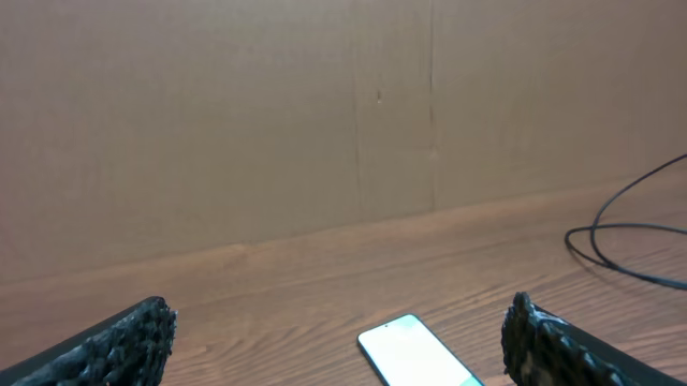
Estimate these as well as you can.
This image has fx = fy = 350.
is the phone on the gripper's right side
Answer: Yes.
Teleop check: in the wrist view, should I jog up or down to line up with the phone, and how far? Tell me briefly.
Answer: You need 22.6 centimetres down.
